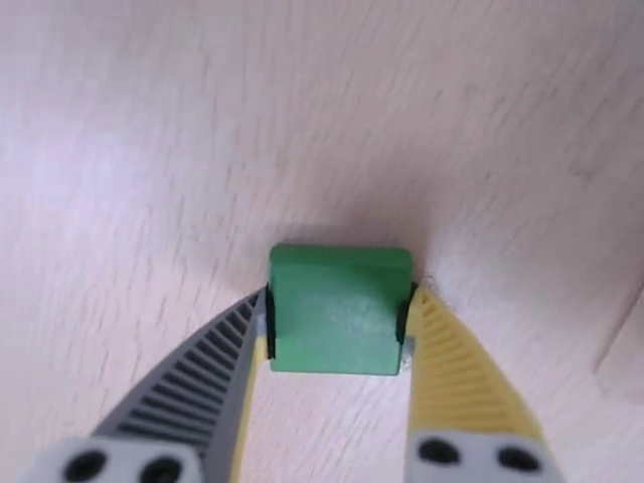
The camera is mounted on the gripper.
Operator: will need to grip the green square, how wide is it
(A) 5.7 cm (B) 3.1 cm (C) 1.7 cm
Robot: (B)
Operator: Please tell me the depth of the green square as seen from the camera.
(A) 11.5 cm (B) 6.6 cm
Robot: (A)
